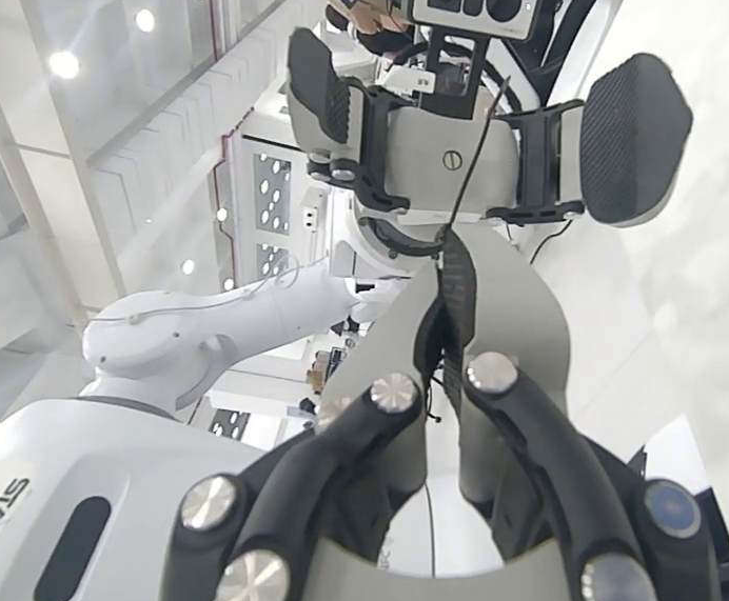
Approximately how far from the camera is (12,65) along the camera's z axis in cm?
350.1

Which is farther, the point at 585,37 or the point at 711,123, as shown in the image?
the point at 585,37

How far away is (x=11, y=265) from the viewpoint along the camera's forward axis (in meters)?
4.231

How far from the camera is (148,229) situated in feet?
17.565

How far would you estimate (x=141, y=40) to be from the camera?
4631 mm

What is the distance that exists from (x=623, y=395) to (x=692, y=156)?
158.9 cm

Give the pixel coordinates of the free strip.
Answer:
(464, 187)

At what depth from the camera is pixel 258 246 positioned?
6.092 meters

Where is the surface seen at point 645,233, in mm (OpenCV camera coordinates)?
(221, -52, 329)

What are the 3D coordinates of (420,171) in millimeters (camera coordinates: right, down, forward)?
(31, -62, 220)

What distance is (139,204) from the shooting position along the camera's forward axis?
4961 mm

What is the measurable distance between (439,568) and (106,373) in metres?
0.403

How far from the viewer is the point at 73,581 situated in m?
0.362

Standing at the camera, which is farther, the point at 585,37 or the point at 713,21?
the point at 585,37

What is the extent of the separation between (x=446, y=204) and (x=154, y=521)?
0.332m

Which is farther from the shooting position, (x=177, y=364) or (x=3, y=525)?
(x=177, y=364)

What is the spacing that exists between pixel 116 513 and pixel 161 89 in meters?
5.457

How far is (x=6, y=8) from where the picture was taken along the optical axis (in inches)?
127.20
